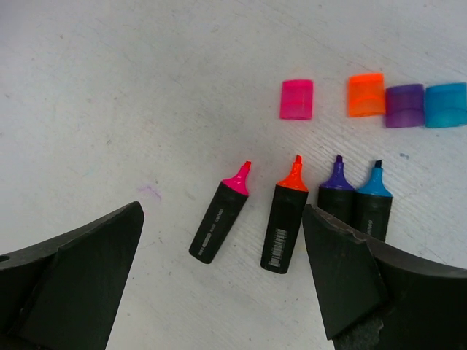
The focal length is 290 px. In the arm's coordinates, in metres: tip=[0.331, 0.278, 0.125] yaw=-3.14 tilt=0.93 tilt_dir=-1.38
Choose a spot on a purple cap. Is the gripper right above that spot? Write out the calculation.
Purple cap: at (404, 98)
Going straight down, the gripper lands at: (256, 200)
Gap right in the image ≈ 0.114 m
Gap up in the image ≈ 0.079 m
Image right, in the arm's axes = (cos(yaw), sin(yaw)) = (cos(-3.14), sin(-3.14)) = (-1.000, -0.002)
Image up, in the arm's axes = (-sin(yaw), cos(yaw)) = (0.002, -1.000)
Move = gap right × image right + gap up × image up = 0.114 × (-1.000, -0.002) + 0.079 × (0.002, -1.000) = (-0.114, -0.079) m
Target = tip + move = (0.331, 0.278) + (-0.114, -0.079) = (0.217, 0.199) m
Distance to move = √((-0.114)² + (-0.079)²) = 0.139 m
Lined up (within 0.02 m)? 0.139 ≥ 0.02, so no
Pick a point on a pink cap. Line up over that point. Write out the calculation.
Pink cap: at (297, 91)
Going straight down, the gripper lands at: (256, 200)
Gap right in the image ≈ 0.036 m
Gap up in the image ≈ 0.089 m
Image right, in the arm's axes = (cos(yaw), sin(yaw)) = (cos(-3.14), sin(-3.14)) = (-1.000, -0.002)
Image up, in the arm's axes = (-sin(yaw), cos(yaw)) = (0.002, -1.000)
Move = gap right × image right + gap up × image up = 0.036 × (-1.000, -0.002) + 0.089 × (0.002, -1.000) = (-0.036, -0.089) m
Target = tip + move = (0.331, 0.278) + (-0.036, -0.089) = (0.295, 0.189) m
Distance to move = √((-0.036)² + (-0.089)²) = 0.096 m
Already lined up (within 0.02 m)? 0.096 ≥ 0.02, so no
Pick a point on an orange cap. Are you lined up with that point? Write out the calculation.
Orange cap: at (367, 101)
Going straight down, the gripper lands at: (256, 200)
Gap right in the image ≈ 0.089 m
Gap up in the image ≈ 0.078 m
Image right, in the arm's axes = (cos(yaw), sin(yaw)) = (cos(-3.14), sin(-3.14)) = (-1.000, -0.002)
Image up, in the arm's axes = (-sin(yaw), cos(yaw)) = (0.002, -1.000)
Move = gap right × image right + gap up × image up = 0.089 × (-1.000, -0.002) + 0.078 × (0.002, -1.000) = (-0.089, -0.078) m
Target = tip + move = (0.331, 0.278) + (-0.089, -0.078) = (0.242, 0.200) m
Distance to move = √((-0.089)² + (-0.078)²) = 0.118 m
Lined up (within 0.02 m)? 0.118 ≥ 0.02, so no
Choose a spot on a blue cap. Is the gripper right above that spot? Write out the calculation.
Blue cap: at (445, 100)
Going straight down, the gripper lands at: (256, 200)
Gap right in the image ≈ 0.141 m
Gap up in the image ≈ 0.077 m
Image right, in the arm's axes = (cos(yaw), sin(yaw)) = (cos(-3.14), sin(-3.14)) = (-1.000, -0.002)
Image up, in the arm's axes = (-sin(yaw), cos(yaw)) = (0.002, -1.000)
Move = gap right × image right + gap up × image up = 0.141 × (-1.000, -0.002) + 0.077 × (0.002, -1.000) = (-0.141, -0.077) m
Target = tip + move = (0.331, 0.278) + (-0.141, -0.077) = (0.190, 0.201) m
Distance to move = √((-0.141)² + (-0.077)²) = 0.161 m
Lined up (within 0.02 m)? 0.161 ≥ 0.02, so no
